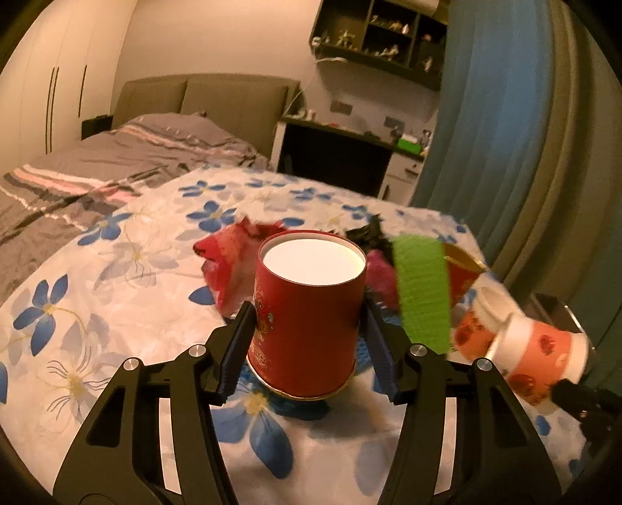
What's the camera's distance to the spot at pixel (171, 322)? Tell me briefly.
It's 0.179 metres away.
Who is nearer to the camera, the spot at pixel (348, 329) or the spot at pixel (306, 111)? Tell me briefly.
The spot at pixel (348, 329), I think.
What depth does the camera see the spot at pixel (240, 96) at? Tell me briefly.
Somewhere near 1.452 metres.
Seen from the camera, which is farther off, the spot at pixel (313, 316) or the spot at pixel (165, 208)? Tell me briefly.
the spot at pixel (165, 208)
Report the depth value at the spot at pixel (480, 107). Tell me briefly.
I'd say 0.694 metres.
